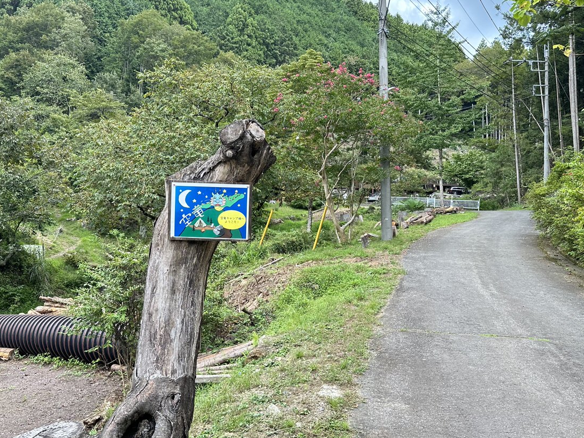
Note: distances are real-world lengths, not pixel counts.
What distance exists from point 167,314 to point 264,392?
2.37 metres

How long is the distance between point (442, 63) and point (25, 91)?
117 ft

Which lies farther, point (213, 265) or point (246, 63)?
point (246, 63)

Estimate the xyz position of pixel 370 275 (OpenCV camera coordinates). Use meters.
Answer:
(1.67, 1.20, 11.27)

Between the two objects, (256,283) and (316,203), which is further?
(316,203)

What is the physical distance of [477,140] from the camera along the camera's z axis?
39030 mm

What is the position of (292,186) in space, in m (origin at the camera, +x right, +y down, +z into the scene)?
(0.00, -1.12, 18.05)

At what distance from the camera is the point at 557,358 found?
6601 millimetres

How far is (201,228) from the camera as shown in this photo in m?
3.30

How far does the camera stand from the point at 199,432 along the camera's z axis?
4.60m

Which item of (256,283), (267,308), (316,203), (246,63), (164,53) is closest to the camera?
(267,308)

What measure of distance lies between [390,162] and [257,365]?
10636mm

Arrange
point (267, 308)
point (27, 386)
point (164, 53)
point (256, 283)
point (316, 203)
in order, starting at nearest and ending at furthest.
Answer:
1. point (27, 386)
2. point (267, 308)
3. point (256, 283)
4. point (316, 203)
5. point (164, 53)

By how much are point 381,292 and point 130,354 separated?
473cm

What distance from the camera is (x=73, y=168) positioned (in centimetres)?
1679

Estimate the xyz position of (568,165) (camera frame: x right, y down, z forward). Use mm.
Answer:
(7980, -1556, 15434)

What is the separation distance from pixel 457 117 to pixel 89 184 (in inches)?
848

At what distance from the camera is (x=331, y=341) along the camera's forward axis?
7073 millimetres

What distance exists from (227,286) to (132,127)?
6.35 meters

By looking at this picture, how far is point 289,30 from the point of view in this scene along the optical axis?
7326 cm

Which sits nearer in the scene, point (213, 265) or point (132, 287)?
point (132, 287)

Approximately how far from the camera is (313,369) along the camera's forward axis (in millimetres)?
5998

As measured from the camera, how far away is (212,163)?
3441 millimetres
